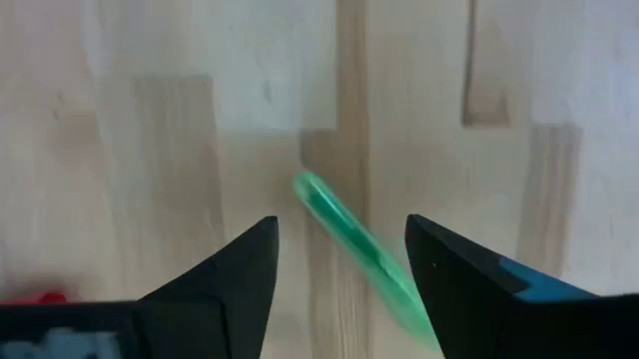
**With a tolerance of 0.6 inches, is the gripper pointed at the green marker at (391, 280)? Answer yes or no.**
no

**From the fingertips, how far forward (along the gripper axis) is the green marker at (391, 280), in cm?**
Approximately 0.6 centimeters.

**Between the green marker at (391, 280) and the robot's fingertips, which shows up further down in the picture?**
The green marker at (391, 280).

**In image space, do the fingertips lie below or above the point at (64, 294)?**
Above.

